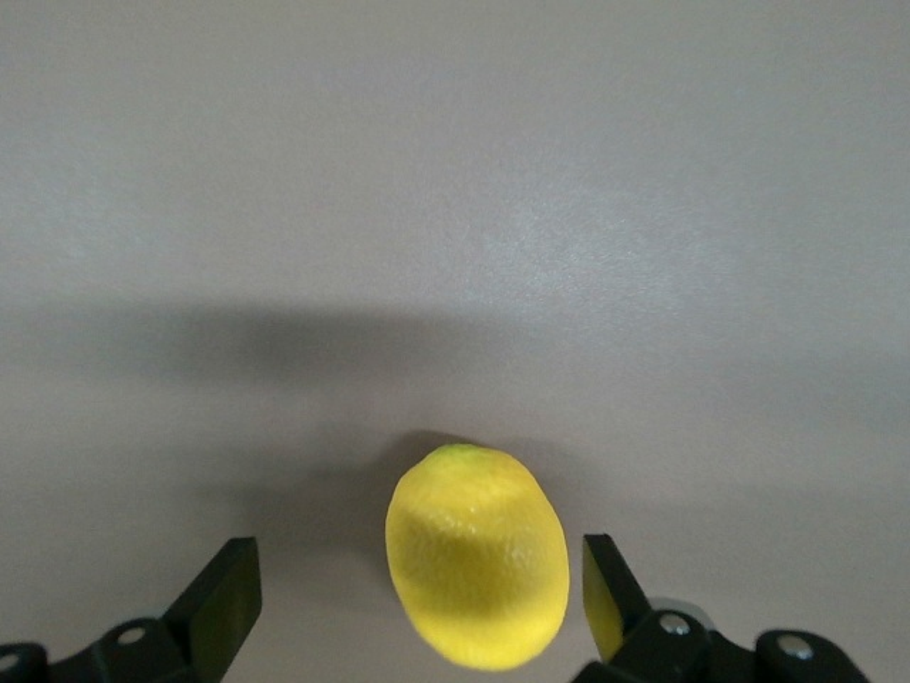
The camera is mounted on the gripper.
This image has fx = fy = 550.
Q1. fingers to the lemon how far
A1. 0.019 m

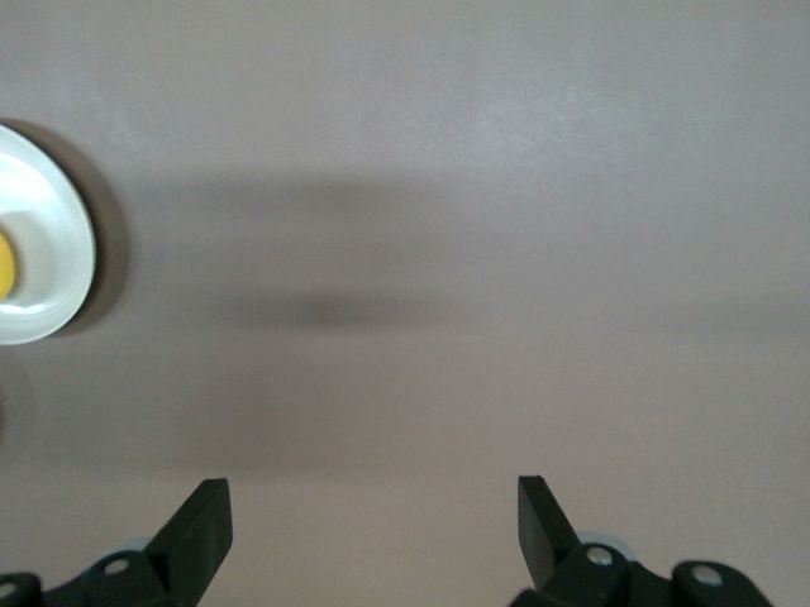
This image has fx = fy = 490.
Q2. fingers to the plate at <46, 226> how far
A2. 0.420 m

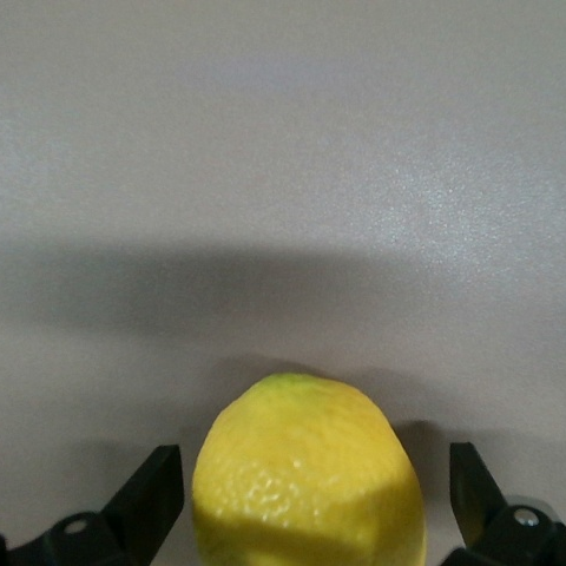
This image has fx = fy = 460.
Q3. fingers to the lemon how far
A3. 0.057 m

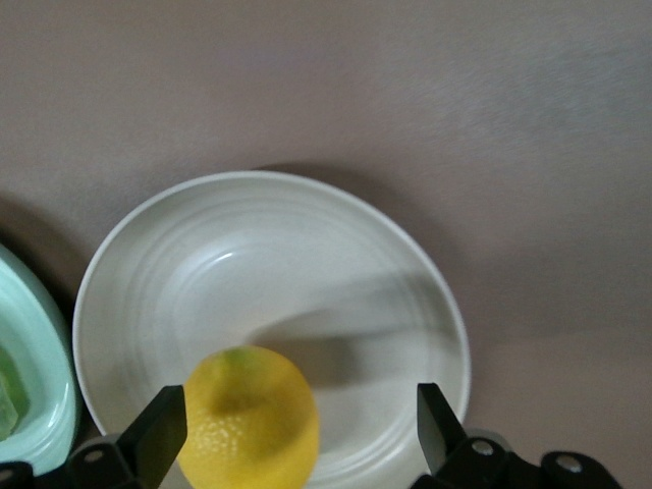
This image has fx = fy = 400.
Q4. fingers to the lemon at <252, 417> how far
A4. 0.023 m

